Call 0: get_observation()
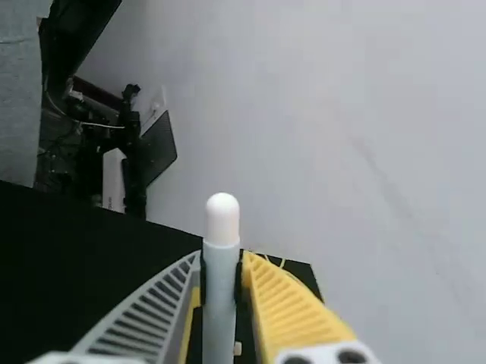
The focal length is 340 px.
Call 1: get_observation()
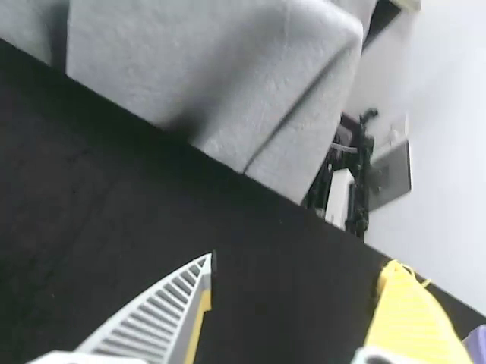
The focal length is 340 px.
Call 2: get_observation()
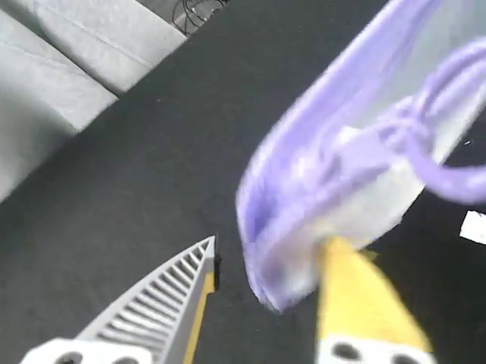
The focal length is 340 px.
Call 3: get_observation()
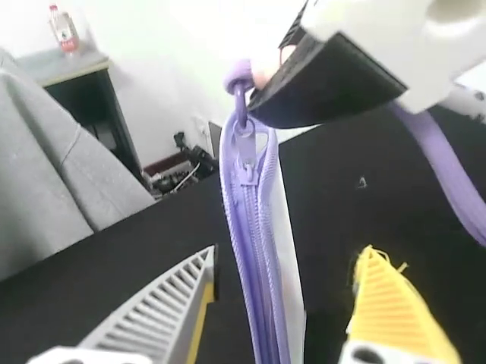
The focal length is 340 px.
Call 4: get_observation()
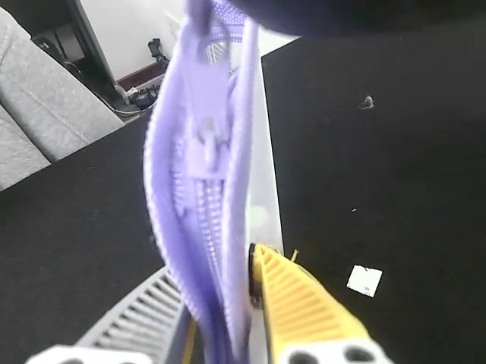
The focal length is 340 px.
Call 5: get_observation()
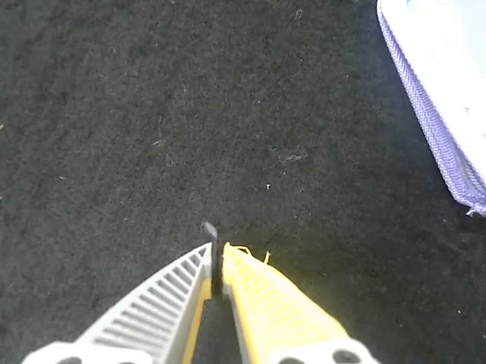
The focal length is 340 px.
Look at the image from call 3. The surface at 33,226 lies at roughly 452 millimeters from the camera.
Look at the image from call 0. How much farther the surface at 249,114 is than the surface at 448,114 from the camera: 324 millimeters.
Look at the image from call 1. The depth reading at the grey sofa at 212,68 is 383 millimeters.
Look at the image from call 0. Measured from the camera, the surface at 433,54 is 591 millimeters away.
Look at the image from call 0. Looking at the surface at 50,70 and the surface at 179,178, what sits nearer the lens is the surface at 179,178.
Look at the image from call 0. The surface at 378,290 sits 596 millimeters from the camera.
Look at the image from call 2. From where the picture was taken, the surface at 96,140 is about 384 millimeters away.
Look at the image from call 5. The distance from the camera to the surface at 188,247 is 161 millimeters.
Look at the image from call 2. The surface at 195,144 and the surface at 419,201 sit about 207 millimeters from each other.
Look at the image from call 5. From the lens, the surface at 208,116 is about 171 millimeters away.
